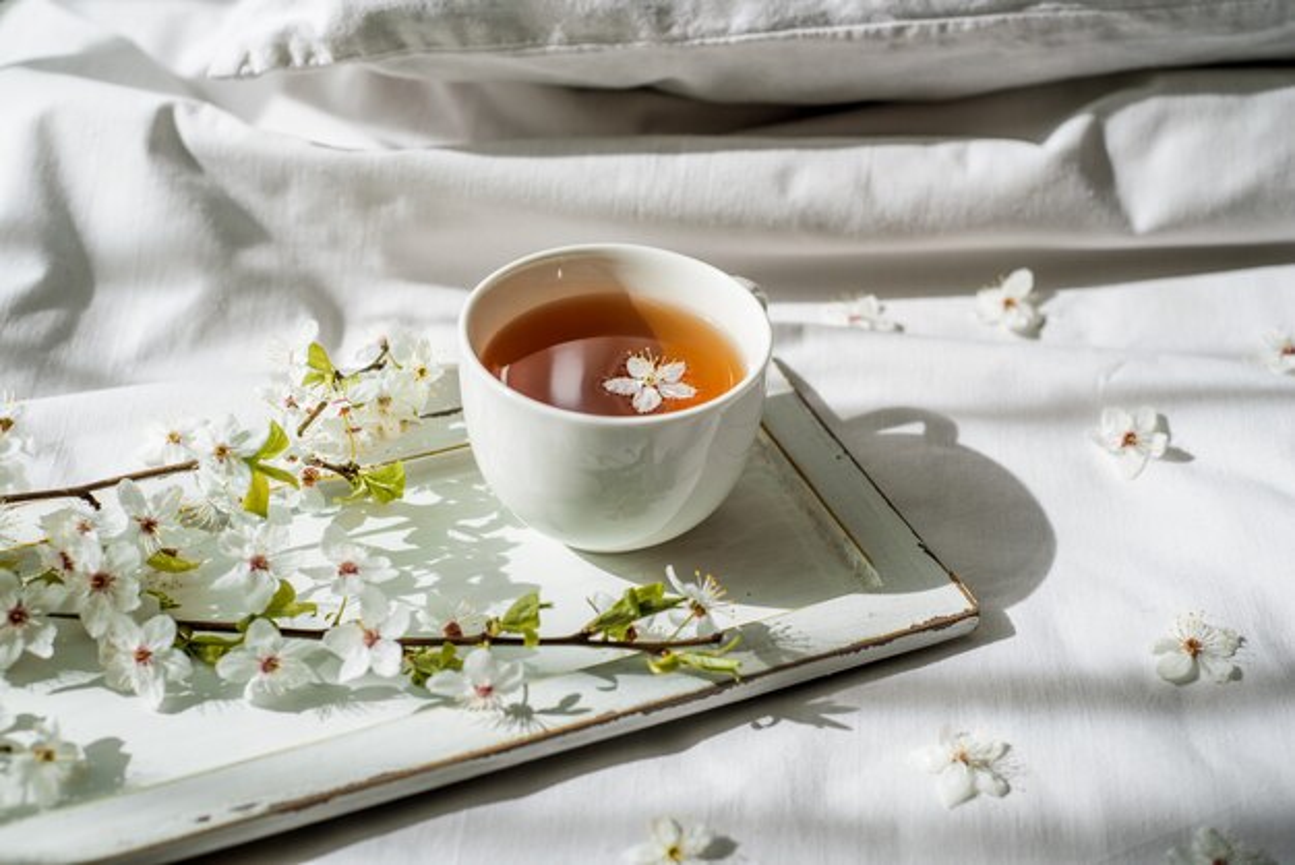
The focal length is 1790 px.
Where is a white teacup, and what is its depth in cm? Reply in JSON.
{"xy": [613, 452], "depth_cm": 48.1}
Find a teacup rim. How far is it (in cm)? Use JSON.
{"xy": [607, 416], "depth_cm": 48.1}
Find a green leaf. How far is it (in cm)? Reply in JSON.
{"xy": [631, 609], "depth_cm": 49.3}
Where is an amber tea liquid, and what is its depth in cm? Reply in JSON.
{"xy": [609, 352], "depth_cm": 54.6}
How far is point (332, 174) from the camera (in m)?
0.642
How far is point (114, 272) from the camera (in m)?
0.635
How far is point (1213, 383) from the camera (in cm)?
62.4
